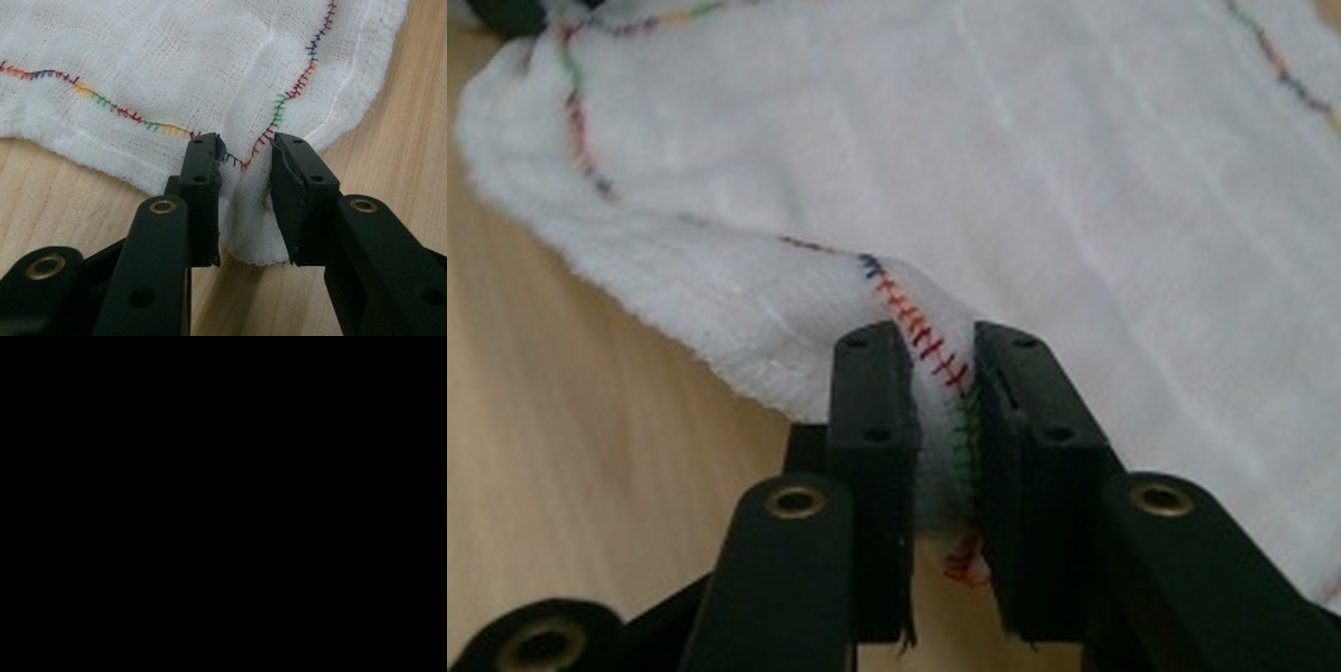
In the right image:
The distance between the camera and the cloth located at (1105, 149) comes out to 0.211 m.
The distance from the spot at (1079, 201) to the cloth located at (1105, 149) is 0.023 m.
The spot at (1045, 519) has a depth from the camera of 0.079 m.
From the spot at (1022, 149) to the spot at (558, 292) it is 0.129 m.
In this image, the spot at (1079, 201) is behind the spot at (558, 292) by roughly 0.032 m.
